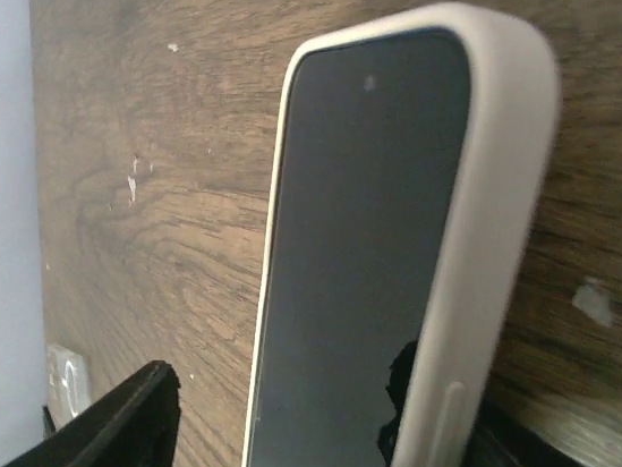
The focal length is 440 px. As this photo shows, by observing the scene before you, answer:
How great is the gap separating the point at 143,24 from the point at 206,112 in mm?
85

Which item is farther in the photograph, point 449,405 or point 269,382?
point 269,382

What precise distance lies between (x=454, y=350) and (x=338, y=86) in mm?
56

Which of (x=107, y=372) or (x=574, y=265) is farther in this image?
(x=107, y=372)

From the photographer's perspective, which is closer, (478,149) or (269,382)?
(478,149)

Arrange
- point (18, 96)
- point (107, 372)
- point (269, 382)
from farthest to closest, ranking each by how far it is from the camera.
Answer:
1. point (18, 96)
2. point (107, 372)
3. point (269, 382)

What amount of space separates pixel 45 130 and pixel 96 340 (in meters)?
0.244

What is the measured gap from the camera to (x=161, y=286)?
22.0cm

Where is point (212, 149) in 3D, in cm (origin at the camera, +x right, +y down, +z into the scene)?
(-3.8, -3.2, 16.8)

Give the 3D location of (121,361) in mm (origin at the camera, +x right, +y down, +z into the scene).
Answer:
(-124, 84, 284)

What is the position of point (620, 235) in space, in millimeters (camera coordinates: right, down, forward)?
(47, 0, 70)

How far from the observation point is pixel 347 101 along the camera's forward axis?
0.090m

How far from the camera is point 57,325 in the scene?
1.537ft

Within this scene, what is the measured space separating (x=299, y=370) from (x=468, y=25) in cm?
8.4

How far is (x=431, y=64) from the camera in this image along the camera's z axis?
0.230 feet

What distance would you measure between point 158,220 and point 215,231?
2.38 inches

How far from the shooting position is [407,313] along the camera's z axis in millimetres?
78

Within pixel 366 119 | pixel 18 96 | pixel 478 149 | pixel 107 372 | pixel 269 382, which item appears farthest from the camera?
pixel 18 96

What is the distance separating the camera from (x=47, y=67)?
41.3 cm

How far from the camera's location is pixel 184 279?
19.7 cm

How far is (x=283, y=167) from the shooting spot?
4.36 inches

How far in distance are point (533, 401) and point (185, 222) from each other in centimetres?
14.9

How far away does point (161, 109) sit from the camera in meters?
0.204
